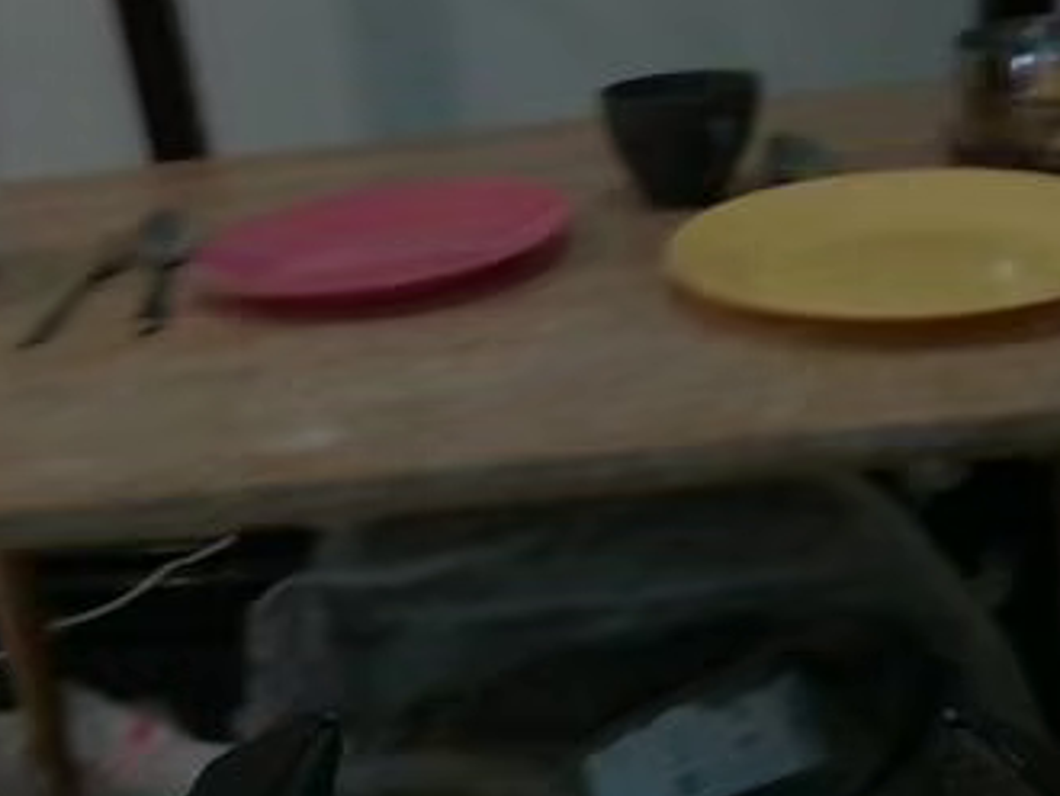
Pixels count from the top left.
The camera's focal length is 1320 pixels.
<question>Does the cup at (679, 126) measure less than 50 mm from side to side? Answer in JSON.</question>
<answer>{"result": false}</answer>
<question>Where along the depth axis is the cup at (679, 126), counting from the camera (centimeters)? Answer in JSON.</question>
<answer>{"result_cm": 70.9}</answer>
